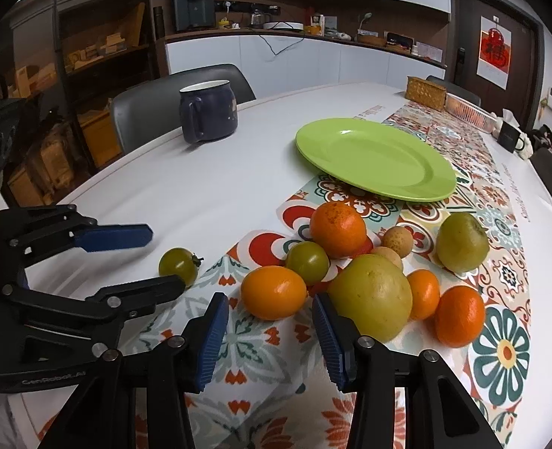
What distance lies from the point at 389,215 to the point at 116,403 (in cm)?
23.2

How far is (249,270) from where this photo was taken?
161 mm

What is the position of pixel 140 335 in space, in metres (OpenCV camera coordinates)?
(-0.090, 0.073, 0.121)

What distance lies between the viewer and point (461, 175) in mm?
274

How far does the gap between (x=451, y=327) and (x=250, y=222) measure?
0.172 meters

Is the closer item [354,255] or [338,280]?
[338,280]

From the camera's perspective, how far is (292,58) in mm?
1162

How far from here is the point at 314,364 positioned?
113mm

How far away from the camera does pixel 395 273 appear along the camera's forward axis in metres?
0.105

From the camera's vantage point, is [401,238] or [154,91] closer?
[401,238]

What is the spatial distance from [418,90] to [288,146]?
2.394 feet

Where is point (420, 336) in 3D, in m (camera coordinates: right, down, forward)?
(0.097, 0.073, 0.118)

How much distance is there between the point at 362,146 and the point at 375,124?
0.079 m

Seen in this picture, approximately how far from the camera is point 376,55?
4.513 feet

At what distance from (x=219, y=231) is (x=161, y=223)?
6.1cm

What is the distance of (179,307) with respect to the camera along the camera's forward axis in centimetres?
13.9

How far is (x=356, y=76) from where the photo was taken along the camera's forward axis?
1606 millimetres

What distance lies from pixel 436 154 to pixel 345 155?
0.148m

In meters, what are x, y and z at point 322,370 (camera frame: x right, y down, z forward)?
(0.027, 0.082, 0.110)

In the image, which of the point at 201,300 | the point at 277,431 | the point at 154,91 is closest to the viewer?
the point at 277,431

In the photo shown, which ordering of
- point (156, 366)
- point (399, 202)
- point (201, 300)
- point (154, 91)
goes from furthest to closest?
point (154, 91) > point (399, 202) > point (201, 300) > point (156, 366)

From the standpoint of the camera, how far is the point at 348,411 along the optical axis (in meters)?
0.090

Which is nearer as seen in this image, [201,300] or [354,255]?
[201,300]
